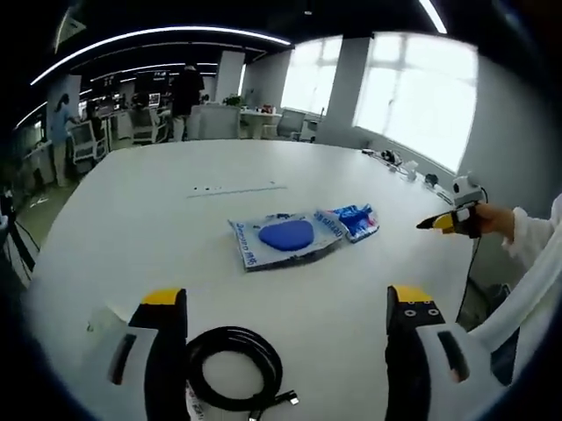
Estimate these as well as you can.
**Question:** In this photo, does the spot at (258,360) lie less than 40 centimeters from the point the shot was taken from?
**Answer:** yes

